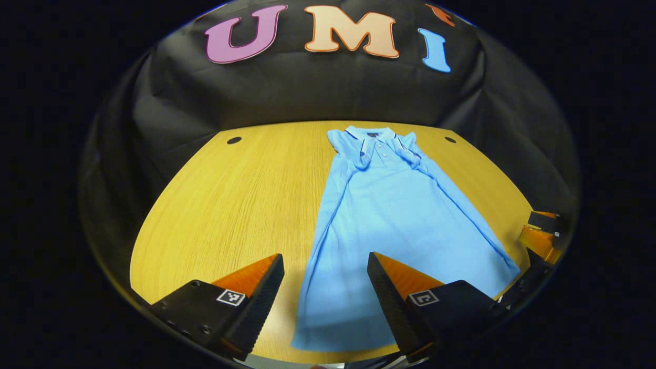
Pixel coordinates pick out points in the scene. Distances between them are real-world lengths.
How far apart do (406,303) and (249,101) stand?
2.242 ft

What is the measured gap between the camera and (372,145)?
429mm

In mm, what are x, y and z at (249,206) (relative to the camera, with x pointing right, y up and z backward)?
(-139, -44, -271)

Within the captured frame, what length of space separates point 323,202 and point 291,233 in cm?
7.8

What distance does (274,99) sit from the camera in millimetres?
506

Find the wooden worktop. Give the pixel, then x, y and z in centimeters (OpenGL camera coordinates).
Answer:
(228, 206), at (-18.4, -4.6, -26.9)

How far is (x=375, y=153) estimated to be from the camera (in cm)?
40.5

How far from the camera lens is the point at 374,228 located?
239 millimetres

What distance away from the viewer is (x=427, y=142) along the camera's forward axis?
1.621ft

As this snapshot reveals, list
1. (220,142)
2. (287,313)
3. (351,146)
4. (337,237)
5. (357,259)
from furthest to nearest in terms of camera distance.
(220,142) → (351,146) → (337,237) → (357,259) → (287,313)

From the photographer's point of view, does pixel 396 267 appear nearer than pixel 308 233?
Yes

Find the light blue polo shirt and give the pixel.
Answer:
[396, 217]

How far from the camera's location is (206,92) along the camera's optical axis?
1.348 feet

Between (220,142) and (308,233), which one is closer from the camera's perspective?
(308,233)

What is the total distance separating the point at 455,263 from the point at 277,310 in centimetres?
26.2

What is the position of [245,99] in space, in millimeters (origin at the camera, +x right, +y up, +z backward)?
(-298, 351, -484)

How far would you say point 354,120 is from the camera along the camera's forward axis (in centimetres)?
61.4

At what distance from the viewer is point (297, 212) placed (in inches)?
10.38

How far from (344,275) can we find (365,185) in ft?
0.62
